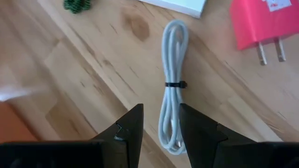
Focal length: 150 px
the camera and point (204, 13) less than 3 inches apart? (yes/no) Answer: no
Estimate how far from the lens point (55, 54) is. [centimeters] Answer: I'd estimate 17.4 centimeters.
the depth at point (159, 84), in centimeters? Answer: 14.6 centimeters from the camera.
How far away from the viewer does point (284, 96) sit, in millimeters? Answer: 123 millimeters.
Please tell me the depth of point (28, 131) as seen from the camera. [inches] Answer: Depth: 6.9 inches.
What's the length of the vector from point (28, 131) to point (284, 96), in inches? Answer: My estimate is 10.3 inches.
